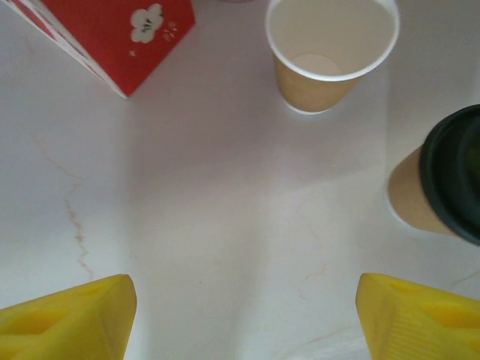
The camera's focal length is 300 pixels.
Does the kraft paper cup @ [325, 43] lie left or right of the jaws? Right.
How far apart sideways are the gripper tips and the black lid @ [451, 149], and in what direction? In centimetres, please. Roughly 11.9 centimetres to the right for the black lid @ [451, 149].
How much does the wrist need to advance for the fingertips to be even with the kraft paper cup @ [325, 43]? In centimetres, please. Approximately 22.4 centimetres.
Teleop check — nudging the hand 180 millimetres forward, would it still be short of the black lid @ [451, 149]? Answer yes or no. No
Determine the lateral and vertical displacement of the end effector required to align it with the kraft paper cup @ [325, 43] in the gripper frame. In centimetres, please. The alignment correction needed for the kraft paper cup @ [325, 43] in the gripper's frame is 7.4 centimetres to the right and 6.8 centimetres up.
